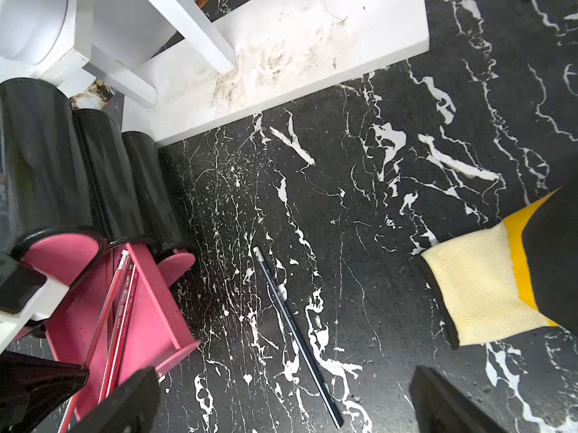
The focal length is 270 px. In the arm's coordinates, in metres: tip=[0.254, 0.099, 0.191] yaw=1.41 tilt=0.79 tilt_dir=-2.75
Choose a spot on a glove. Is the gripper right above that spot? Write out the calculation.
Glove: pixel (486, 284)
Going straight down, the gripper lands at: (378, 321)
Error right in the image ≈ 0.085 m
Error up in the image ≈ 0.033 m
Image right, in the arm's axes = (cos(yaw), sin(yaw)) = (cos(1.41), sin(1.41)) = (0.160, 0.987)
Image up, in the arm's axes = (-sin(yaw), cos(yaw)) = (-0.987, 0.160)
Move = error right × image right + error up × image up = 0.085 × (0.160, 0.987) + 0.033 × (-0.987, 0.160) = (-0.019, 0.089) m
Goal = tip + move = (0.254, 0.099) + (-0.019, 0.089) = (0.235, 0.188) m
Distance to move = √((-0.019)² + 0.089²) = 0.091 m
Lined up (within 0.02 m)? 0.091 ≥ 0.02, so no
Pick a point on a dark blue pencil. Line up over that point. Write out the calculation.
Dark blue pencil: pixel (298, 337)
Going straight down, the gripper lands at: (378, 321)
Error right in the image ≈ -0.081 m
Error up in the image ≈ -0.019 m
Image right, in the arm's axes = (cos(yaw), sin(yaw)) = (cos(1.41), sin(1.41)) = (0.160, 0.987)
Image up, in the arm's axes = (-sin(yaw), cos(yaw)) = (-0.987, 0.160)
Move = error right × image right + error up × image up = -0.081 × (0.160, 0.987) + (-0.019) × (-0.987, 0.160) = (0.006, -0.083) m
Goal = tip + move = (0.254, 0.099) + (0.006, -0.083) = (0.260, 0.016) m
Distance to move = √(0.006² + (-0.083)²) = 0.083 m
Lined up already (within 0.02 m)? 0.083 ≥ 0.02, so no
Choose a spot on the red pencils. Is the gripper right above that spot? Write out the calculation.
Red pencils: pixel (125, 301)
Going straight down, the gripper lands at: (378, 321)
Error right in the image ≈ -0.268 m
Error up in the image ≈ 0.012 m
Image right, in the arm's axes = (cos(yaw), sin(yaw)) = (cos(1.41), sin(1.41)) = (0.160, 0.987)
Image up, in the arm's axes = (-sin(yaw), cos(yaw)) = (-0.987, 0.160)
Move = error right × image right + error up × image up = -0.268 × (0.160, 0.987) + 0.012 × (-0.987, 0.160) = (-0.055, -0.263) m
Goal = tip + move = (0.254, 0.099) + (-0.055, -0.263) = (0.199, -0.164) m
Distance to move = √((-0.055)² + (-0.263)²) = 0.269 m
Lined up (within 0.02 m)? 0.269 ≥ 0.02, so no
